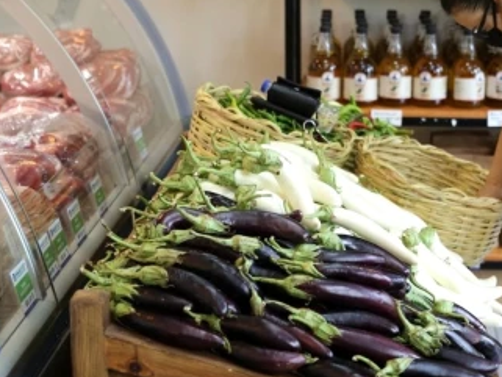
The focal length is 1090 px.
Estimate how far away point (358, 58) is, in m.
4.273
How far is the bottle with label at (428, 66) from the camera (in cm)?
430.5
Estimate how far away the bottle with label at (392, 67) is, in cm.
429.3
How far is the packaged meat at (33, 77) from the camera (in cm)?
296.5
